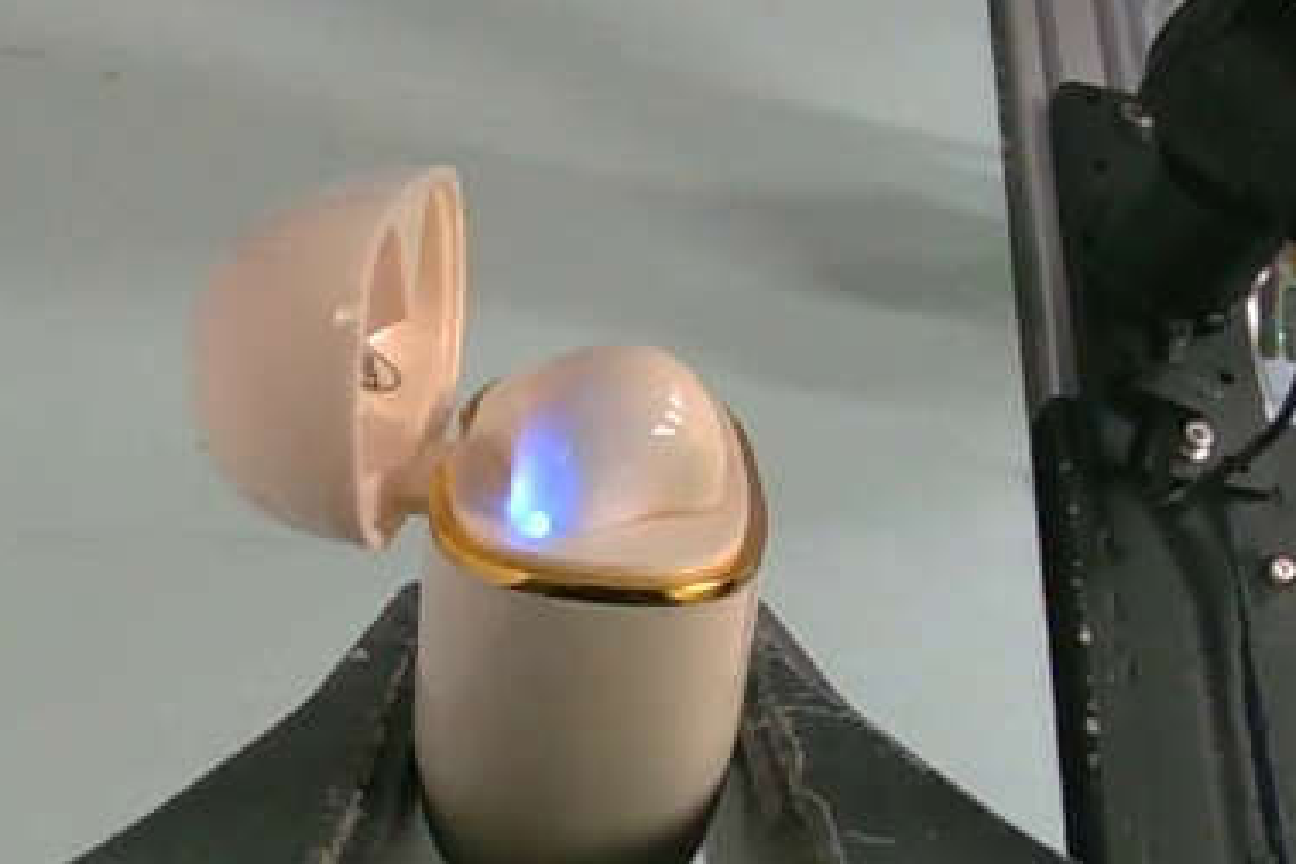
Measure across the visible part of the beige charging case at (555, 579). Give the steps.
Real size ~ 4.8 cm
Endpoints: (325, 193), (702, 826)
Size in the image = sqrt((702 - 325)**2 + (826 - 193)**2) = 737 px
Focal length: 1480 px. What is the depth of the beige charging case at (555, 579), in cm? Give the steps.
Depth = focal length * real size / size in the image = 1480 * 4.8 / 737 = 9.6 cm
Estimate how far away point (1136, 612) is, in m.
0.500
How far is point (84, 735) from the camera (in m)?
0.416
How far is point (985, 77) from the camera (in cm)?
64.6
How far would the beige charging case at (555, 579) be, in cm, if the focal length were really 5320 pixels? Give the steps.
Depth = focal length * real size / size in the image = 5320 * 4.8 / 737 = 34.6 cm
